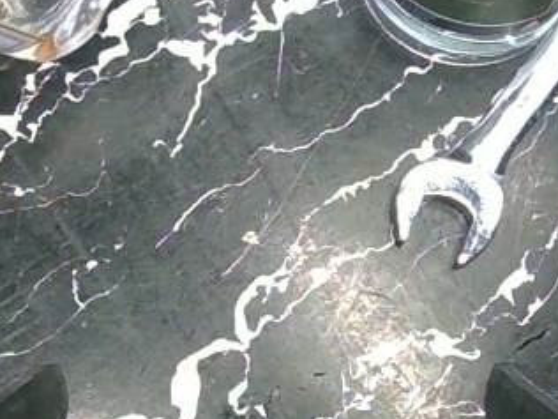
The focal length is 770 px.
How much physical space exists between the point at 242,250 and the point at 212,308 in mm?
27

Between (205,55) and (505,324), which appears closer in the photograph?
(505,324)

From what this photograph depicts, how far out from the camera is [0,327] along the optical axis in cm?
30.8

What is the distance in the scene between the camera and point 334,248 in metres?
0.315

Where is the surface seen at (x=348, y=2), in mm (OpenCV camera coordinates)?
(31, -89, 343)

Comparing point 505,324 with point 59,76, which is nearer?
point 505,324

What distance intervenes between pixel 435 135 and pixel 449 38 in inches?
1.58

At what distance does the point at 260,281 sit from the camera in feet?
1.022

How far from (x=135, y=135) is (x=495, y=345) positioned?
17.3 centimetres

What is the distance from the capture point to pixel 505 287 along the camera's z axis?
1.017 feet

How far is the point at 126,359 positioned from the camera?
0.997 ft

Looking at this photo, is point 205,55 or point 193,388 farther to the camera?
point 205,55

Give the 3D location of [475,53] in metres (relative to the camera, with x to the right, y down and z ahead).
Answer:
(0.081, -0.064, 0.322)

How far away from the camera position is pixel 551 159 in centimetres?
32.4

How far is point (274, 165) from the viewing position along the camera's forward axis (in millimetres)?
324

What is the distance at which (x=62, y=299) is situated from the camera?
0.310m

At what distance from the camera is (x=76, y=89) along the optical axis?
0.334 m

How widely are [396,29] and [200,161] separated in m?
0.099

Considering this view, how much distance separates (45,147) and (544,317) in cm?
21.9

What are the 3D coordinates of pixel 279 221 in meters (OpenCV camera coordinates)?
(0.000, 0.006, 0.318)

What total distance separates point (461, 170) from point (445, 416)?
0.331ft
